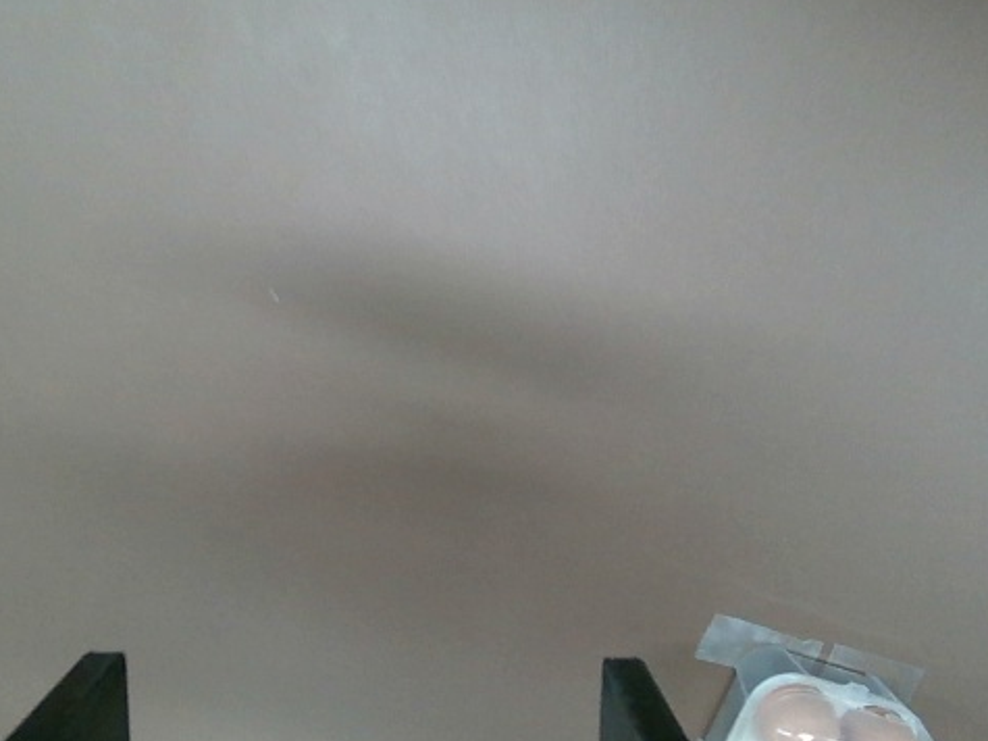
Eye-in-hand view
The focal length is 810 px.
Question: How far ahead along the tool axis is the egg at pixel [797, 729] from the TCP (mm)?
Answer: 252 mm

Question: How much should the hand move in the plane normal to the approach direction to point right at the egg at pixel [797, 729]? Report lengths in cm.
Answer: 21.3 cm right, 15.3 cm down

